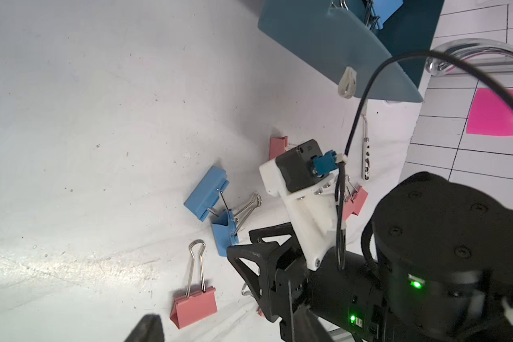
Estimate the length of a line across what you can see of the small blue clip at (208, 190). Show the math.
True size ≈ 5.3 cm
Endpoints: (192, 213), (224, 170)
Size in the image = √((224 − 192)² + (213 − 170)²) = 54 px
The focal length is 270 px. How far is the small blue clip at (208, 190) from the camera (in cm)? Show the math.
Depth = focal length × true size ÷ size in the image = 270 × 5.3 ÷ 54 = 26.5 cm
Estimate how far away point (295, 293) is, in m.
0.229
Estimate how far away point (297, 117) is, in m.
0.376
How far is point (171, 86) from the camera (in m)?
0.242
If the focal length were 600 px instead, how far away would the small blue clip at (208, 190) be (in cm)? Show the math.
Depth = focal length × true size ÷ size in the image = 600 × 5.3 ÷ 54 = 58.9 cm
